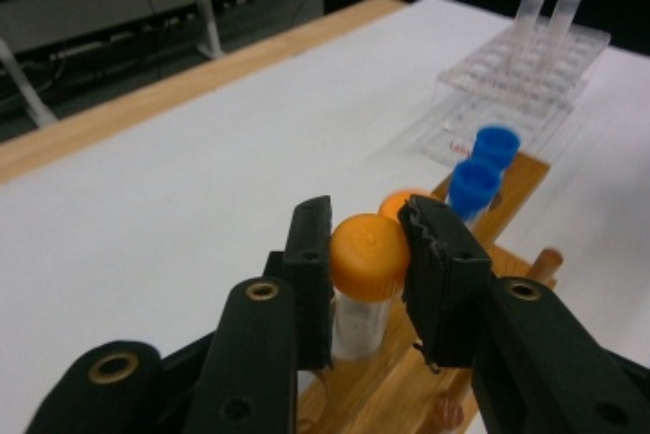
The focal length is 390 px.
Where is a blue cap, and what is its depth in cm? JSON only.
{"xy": [499, 141], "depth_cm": 15.0}
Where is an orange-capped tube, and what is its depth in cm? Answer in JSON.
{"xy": [367, 245], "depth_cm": 8.6}
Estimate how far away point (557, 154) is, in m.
0.34
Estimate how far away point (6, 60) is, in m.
1.27
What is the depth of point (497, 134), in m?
0.15
